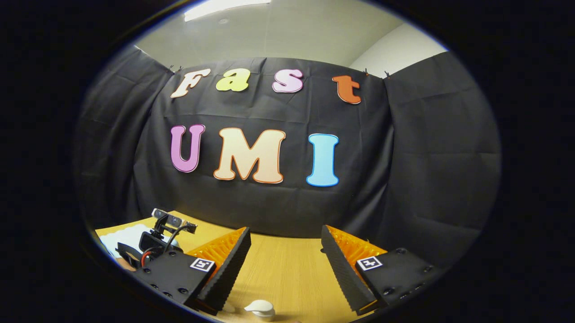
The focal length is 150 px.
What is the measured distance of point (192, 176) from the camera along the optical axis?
0.702 m

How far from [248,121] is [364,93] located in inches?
32.90

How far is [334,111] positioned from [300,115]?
8.63 inches

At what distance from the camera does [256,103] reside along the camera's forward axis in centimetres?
77.6

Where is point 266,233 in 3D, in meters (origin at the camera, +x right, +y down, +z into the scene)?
(-0.121, 0.445, 0.737)

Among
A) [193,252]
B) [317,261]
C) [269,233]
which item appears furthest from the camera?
[269,233]

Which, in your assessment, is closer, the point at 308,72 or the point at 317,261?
the point at 317,261

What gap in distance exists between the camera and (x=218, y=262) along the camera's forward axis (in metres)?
0.073

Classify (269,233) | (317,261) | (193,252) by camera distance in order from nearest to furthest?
(193,252), (317,261), (269,233)

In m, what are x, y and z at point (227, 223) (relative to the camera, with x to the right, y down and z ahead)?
(-0.350, 0.390, 0.728)

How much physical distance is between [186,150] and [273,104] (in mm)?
609

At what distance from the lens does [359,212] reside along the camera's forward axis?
30.58 inches

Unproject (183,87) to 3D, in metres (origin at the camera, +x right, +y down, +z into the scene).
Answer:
(-0.804, -0.680, 0.719)

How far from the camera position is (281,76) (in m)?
0.798

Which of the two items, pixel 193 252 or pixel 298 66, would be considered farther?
pixel 298 66

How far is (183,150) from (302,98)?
2.638 ft

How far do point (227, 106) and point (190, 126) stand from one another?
27.3 cm

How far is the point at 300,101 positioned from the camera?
0.791 meters

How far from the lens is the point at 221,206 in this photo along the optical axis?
725 millimetres

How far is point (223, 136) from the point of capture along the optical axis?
72.7cm

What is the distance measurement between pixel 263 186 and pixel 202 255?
670 mm

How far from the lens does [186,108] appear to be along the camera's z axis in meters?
0.711
